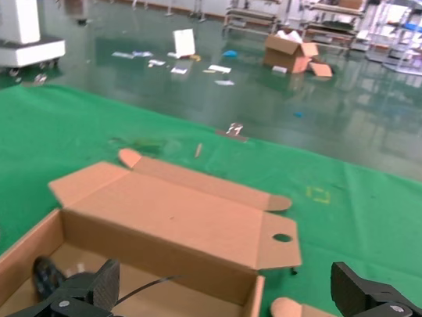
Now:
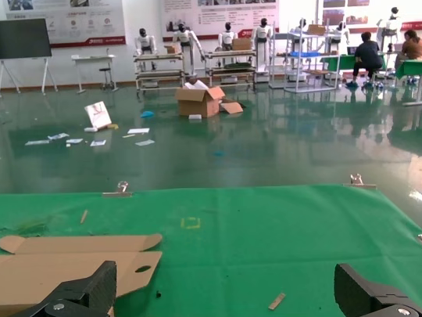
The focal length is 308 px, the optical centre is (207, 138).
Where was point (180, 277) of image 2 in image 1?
[316, 258]
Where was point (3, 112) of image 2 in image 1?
[96, 18]
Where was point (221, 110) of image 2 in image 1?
[308, 70]
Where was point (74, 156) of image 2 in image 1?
[153, 78]
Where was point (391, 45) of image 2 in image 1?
out of view
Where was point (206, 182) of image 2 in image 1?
[277, 140]
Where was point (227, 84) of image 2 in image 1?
[318, 43]
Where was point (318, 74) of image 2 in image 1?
out of view
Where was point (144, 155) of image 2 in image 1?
[220, 95]
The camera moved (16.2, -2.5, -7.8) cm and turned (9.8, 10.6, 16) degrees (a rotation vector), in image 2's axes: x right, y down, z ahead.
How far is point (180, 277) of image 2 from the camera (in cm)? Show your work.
Match in image 1: (316, 258)
Lens distortion: small
Without the rotation = (316, 258) rotated by (-9.8, -10.6, -16) degrees = (297, 285)
Parallax in x = 297 - 180 = 117 px
Pixels from centre = 297 - 207 = 90 px
Depth = (focal length * move right - pixels from centre * move ahead) / parallax = (308 * 16.2 - 90 * (-7.8)) / 117 = (4989.6 - (-702)) / 117 = 5691.6 / 117 = 48.6 cm
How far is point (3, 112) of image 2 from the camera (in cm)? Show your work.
Match in image 1: (96, 18)
Lens distortion: small
Without the rotation = (96, 18) rotated by (-9.8, -10.6, -16) degrees = (9, 111)
Parallax in x = 9 - 3 = 6 px, too small to triangulate
Depth by eye: about 526.3 cm
